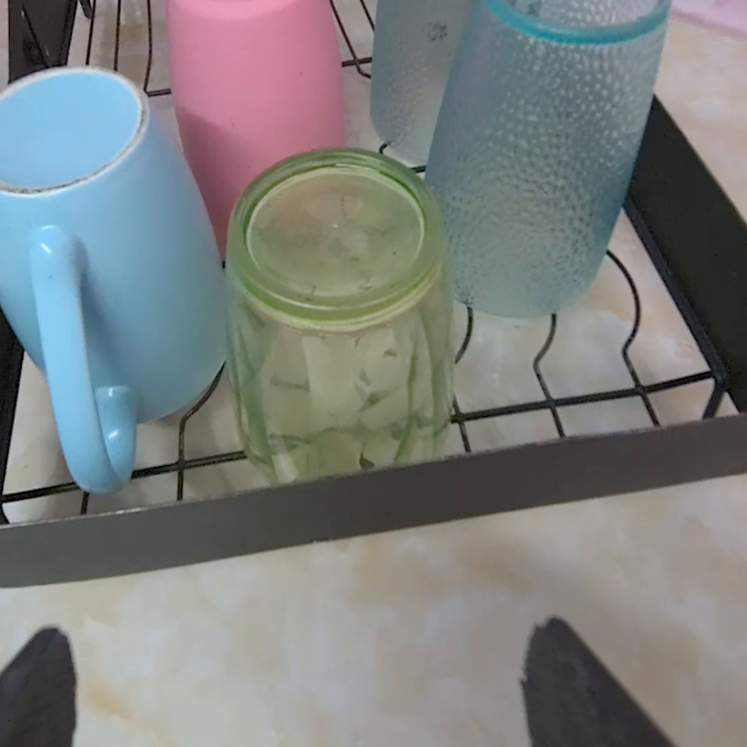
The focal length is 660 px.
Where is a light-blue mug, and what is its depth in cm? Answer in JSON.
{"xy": [96, 245], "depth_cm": 19.6}
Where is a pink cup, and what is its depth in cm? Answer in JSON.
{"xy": [248, 6], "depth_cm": 23.6}
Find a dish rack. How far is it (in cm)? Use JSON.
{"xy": [657, 386], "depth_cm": 25.5}
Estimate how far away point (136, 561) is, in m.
0.217
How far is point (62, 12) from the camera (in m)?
0.418
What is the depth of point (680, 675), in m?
0.218
